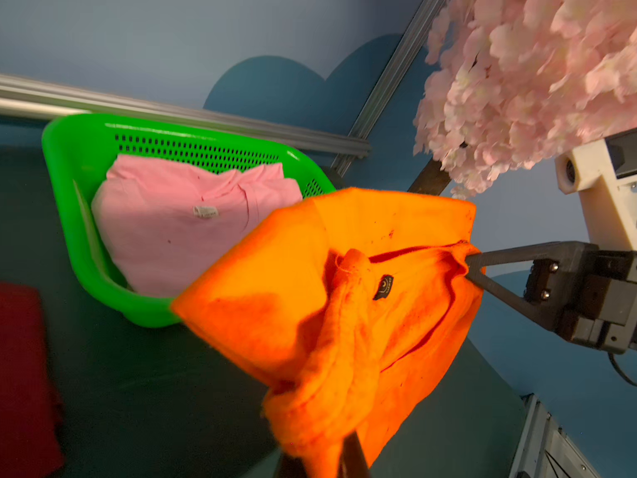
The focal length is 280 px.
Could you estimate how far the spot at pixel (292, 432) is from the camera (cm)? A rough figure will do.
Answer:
6 cm
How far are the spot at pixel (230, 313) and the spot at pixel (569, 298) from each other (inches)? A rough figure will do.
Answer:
10 in
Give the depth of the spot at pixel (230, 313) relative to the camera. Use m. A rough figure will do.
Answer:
0.08 m
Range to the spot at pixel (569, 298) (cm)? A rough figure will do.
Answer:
20 cm
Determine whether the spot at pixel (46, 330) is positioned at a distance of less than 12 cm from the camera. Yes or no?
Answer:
no
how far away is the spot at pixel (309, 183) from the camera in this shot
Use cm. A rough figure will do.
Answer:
50 cm
